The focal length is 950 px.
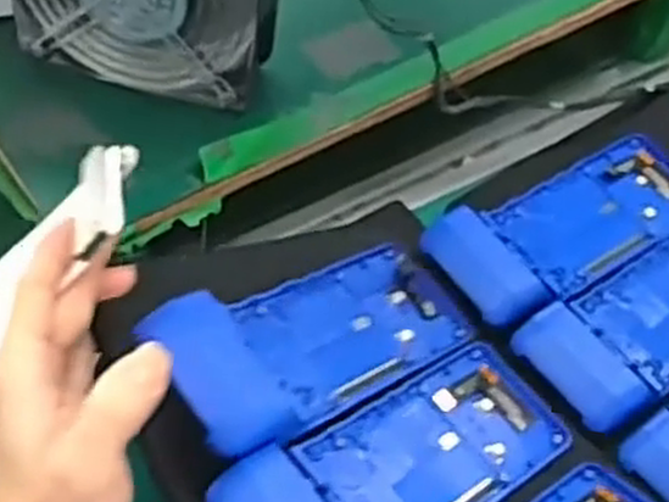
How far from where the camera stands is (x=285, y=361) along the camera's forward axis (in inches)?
19.91

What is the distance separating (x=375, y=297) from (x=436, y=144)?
0.227 m

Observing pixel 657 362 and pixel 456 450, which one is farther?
pixel 657 362

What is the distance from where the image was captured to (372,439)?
0.505 meters

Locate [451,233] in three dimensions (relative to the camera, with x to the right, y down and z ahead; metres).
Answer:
(0.075, -0.011, 0.628)

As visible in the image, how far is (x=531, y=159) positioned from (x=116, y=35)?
0.334 m

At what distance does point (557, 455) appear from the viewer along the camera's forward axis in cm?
54.6

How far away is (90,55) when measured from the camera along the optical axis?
0.583m

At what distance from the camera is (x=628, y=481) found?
53.6 centimetres

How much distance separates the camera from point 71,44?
576 millimetres

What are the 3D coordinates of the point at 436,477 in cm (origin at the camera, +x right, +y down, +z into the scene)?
(5.5, 12.1, 50.5)

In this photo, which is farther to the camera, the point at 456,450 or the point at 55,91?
the point at 55,91

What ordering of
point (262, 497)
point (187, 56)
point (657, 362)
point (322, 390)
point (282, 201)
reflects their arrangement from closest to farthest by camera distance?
1. point (262, 497)
2. point (322, 390)
3. point (187, 56)
4. point (657, 362)
5. point (282, 201)

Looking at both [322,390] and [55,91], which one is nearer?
[322,390]

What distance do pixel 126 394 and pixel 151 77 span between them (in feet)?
0.960

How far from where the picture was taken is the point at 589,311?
25.66 inches

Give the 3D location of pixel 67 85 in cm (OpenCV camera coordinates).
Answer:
(-16.8, -10.4, 59.5)

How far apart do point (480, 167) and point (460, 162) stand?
0.017m

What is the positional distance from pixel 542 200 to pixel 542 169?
0.115ft

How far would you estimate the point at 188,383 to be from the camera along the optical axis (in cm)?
42.8

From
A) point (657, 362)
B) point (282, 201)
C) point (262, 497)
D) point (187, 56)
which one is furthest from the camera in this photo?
point (282, 201)

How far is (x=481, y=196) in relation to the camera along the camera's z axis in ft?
2.312
